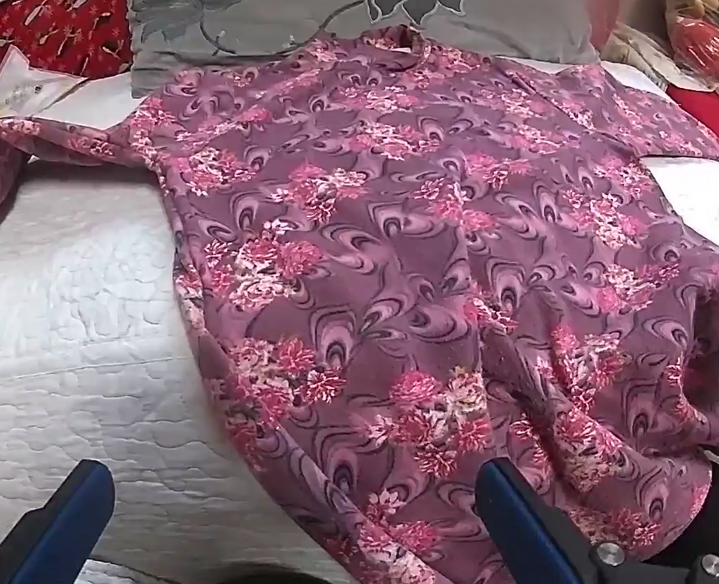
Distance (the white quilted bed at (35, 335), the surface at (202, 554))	6.8 inches.
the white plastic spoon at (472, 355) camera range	Not in this picture.
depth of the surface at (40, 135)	9.3 inches.
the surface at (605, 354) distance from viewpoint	8.3 inches.
